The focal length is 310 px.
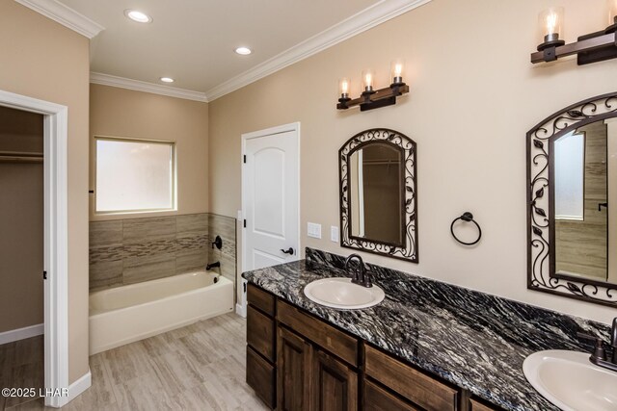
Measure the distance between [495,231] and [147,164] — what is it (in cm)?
377

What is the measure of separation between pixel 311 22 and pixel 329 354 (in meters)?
2.20

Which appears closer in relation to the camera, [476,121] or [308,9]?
[476,121]

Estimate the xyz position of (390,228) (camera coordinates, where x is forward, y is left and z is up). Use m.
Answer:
(2.05, -0.54, -0.15)

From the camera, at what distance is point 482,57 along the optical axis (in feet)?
5.26

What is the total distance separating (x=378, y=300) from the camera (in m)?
1.75

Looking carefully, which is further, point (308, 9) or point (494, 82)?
point (308, 9)

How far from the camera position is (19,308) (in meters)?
3.07

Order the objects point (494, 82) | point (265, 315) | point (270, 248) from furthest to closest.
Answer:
point (270, 248)
point (265, 315)
point (494, 82)

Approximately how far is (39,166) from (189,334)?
226 cm

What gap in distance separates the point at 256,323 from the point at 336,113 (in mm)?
1648

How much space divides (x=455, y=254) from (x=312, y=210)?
3.97 ft

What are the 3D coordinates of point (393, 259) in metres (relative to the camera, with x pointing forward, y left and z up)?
(2.04, -0.56, -0.36)

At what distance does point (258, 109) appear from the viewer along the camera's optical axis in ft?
10.6

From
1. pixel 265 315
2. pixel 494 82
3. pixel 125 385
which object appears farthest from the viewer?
pixel 125 385

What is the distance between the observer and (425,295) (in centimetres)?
182

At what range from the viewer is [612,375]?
3.54ft

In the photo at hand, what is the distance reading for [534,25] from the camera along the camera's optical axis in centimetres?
143

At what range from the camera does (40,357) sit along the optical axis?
2.79 m

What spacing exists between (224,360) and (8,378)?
1.66m

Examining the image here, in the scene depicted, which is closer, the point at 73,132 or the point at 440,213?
the point at 440,213

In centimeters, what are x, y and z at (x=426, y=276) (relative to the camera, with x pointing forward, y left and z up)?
(186, -71, -43)

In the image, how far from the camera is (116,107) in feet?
11.4
